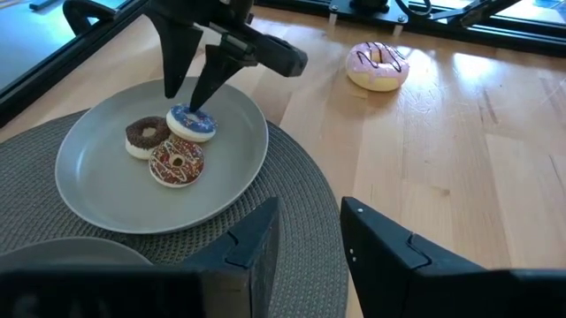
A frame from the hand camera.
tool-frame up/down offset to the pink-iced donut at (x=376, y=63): 0.05 m up
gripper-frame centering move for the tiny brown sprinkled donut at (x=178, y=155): 0.11 m to the left, 0.03 m down
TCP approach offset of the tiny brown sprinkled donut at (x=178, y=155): 0.15 m
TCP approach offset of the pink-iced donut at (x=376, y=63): 0.29 m
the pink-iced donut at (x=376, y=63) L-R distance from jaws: 0.11 m to the right
